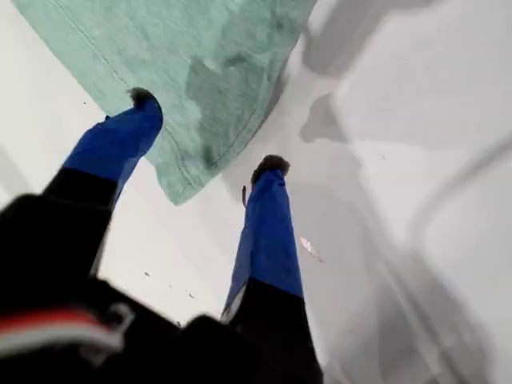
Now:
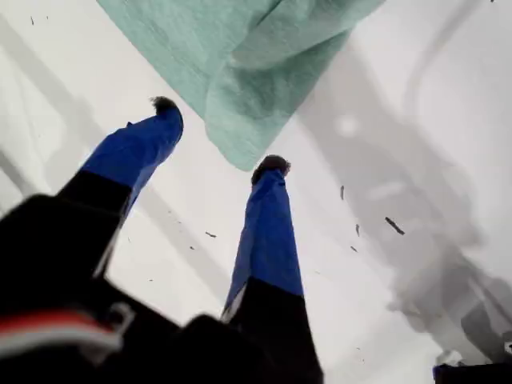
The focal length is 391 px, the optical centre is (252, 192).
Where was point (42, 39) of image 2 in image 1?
out of view
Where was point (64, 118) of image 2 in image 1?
out of view
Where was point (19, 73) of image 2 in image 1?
out of view
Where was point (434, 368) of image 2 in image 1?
out of view
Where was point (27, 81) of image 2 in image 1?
out of view
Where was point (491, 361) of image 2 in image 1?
out of view
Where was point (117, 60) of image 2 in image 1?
out of view
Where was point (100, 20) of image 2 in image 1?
out of view
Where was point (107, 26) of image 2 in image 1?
out of view
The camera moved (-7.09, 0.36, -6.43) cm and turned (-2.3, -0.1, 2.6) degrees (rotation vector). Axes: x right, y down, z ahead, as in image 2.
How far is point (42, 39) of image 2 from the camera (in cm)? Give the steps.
In image 1: out of view, so can't triangulate
Estimated depth ~ 33.2 cm
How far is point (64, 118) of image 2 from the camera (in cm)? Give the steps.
In image 1: out of view, so can't triangulate
Estimated depth ~ 36.1 cm
